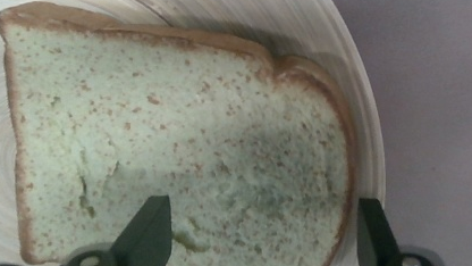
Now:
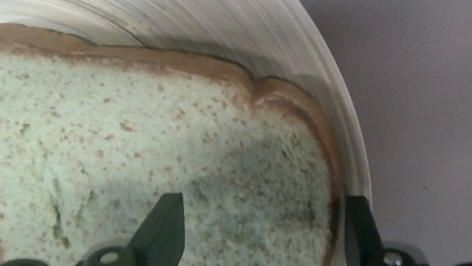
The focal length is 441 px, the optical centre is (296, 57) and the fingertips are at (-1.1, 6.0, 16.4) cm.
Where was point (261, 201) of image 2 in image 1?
[281, 172]
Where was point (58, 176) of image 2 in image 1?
[85, 148]
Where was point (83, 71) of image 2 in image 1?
[113, 45]
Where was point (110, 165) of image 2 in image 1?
[136, 137]
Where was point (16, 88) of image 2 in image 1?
[49, 62]
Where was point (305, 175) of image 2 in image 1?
[324, 147]
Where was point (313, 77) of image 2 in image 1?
[332, 56]
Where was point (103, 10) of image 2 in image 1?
out of view
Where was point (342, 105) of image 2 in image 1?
[359, 82]
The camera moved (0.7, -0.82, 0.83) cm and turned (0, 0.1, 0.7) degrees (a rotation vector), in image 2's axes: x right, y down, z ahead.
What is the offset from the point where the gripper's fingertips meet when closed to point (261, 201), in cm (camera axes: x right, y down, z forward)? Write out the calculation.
Match in image 1: (281, 172)
Lens distortion: small
With the camera's turn undone = (281, 172) rotated by (0, -0.1, -0.7) degrees = (282, 172)
Disparity in y = 172 − 201 = -29 px
Pixels from centre = 172 − 57 = 115 px
Depth = (focal length × move down − pixels from centre × move ahead) / disparity = (441 × (-0.82) − 115 × 0.83) / (-29) = (-361.62 − 95.45) / (-29) = -457.07 / (-29) = 15.8 cm
Right of the camera = (x − centre x) × depth / focal length = (261 − 296) × 15.8 / 441 = -1.3 cm
Down from the camera = (y − centre y) × depth / focal length = (201 − 57) × 15.8 / 441 = 5.2 cm
Offset = (right, down, depth) − fingertips = (-1.3, 5.2, 15.8) − (-1.1, 6.0, 16.4) = (-0.2, -0.8, -0.6) cm
Between the fingers? yes
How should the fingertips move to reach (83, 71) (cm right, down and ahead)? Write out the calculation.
Match in image 1: (113, 45)
Lens distortion: small
With the camera's turn undone = (113, 45) rotated by (0, -0.1, -0.7) degrees = (112, 47)
Disparity in x = 112 − 83 = 29 px
Pixels from centre = 112 − 296 = -184 px
Depth = (focal length × move right − pixels from centre × move ahead) / disparity = (441 × 0.7 − (-184) × 0.83) / 29 = (308.7 − (-152.72)) / 29 = 461.42 / 29 = 15.9 cm
Right of the camera = (x − centre x) × depth / focal length = (83 − 296) × 15.9 / 441 = -7.7 cm
Down from the camera = (y − centre y) × depth / focal length = (71 − 57) × 15.9 / 441 = 0.5 cm
Offset = (right, down, depth) − fingertips = (-7.7, 0.5, 15.9) − (-1.1, 6.0, 16.4) = (-6.6, -5.5, -0.5) cm
Between the fingers? no
